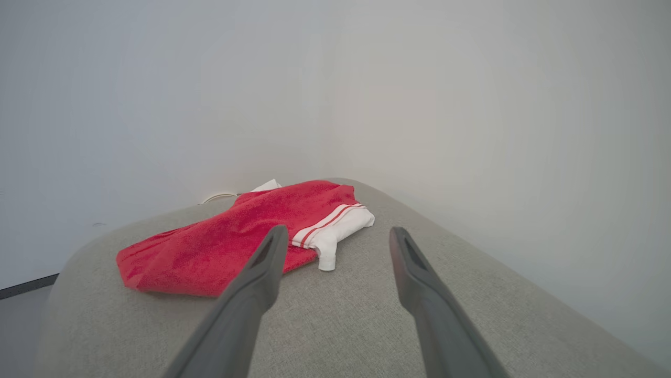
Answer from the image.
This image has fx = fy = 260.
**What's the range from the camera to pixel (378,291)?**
Approximately 10.7 in

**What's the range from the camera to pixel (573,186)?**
Approximately 12.9 in

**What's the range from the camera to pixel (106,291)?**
Approximately 10.7 in

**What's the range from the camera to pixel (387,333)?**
Approximately 9.1 in

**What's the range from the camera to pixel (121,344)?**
Approximately 8.8 in

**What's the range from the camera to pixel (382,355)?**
Approximately 8.4 in

